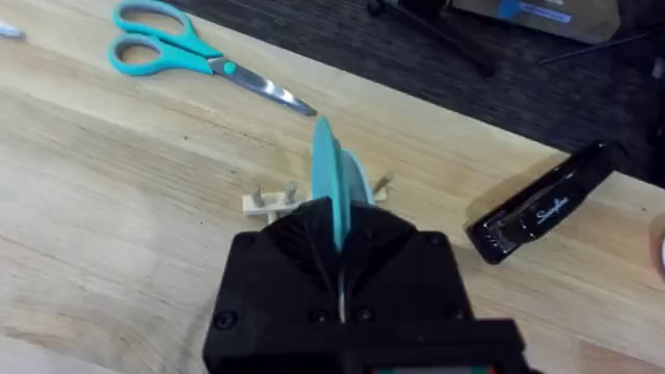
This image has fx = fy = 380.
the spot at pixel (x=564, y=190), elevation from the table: 5.9 cm
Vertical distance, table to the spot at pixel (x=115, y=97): 0.0 cm
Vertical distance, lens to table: 33.9 cm
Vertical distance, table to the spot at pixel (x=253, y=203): 2.0 cm
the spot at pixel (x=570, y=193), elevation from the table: 6.0 cm
